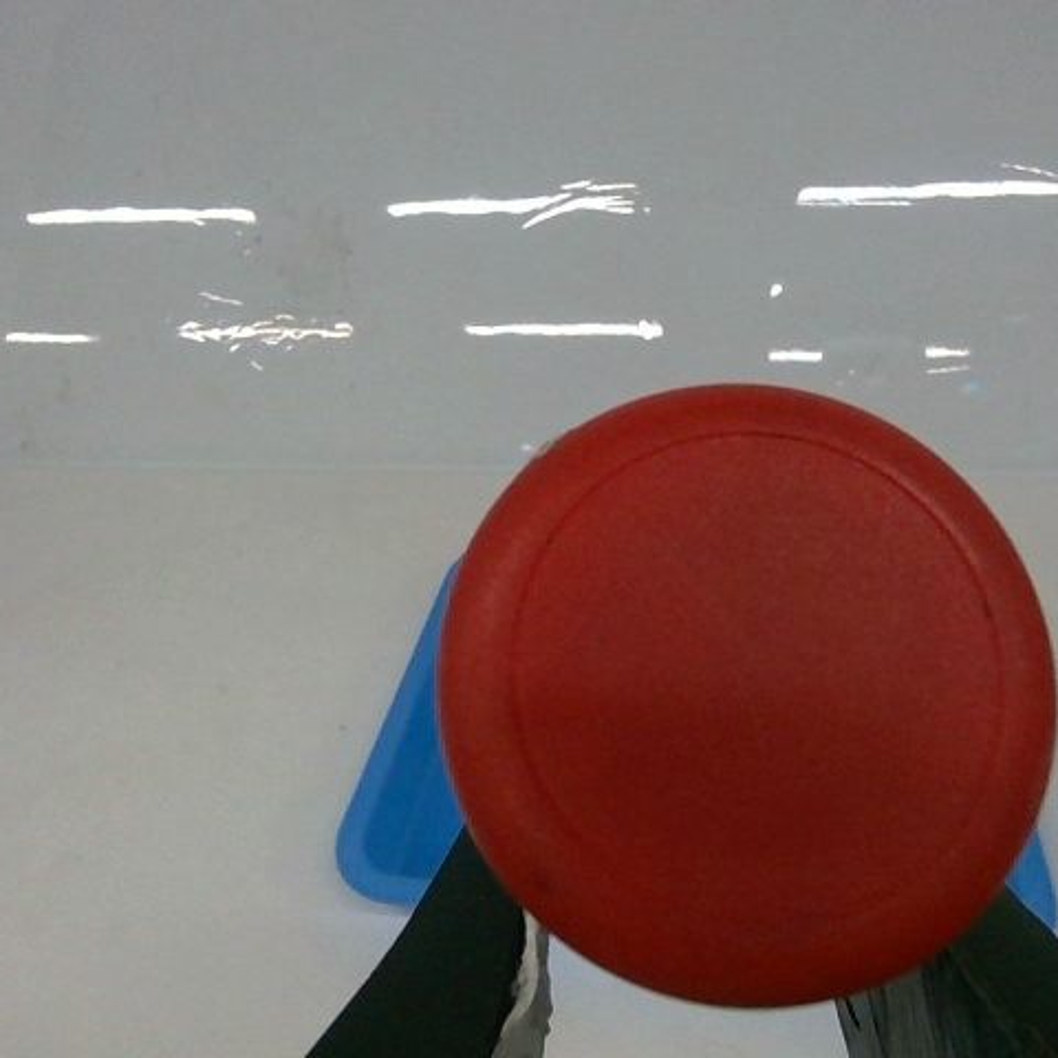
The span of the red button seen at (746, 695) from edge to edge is 4 centimeters.
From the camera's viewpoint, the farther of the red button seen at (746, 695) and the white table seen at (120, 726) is the white table.
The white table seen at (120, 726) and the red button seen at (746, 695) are 57 centimeters apart.
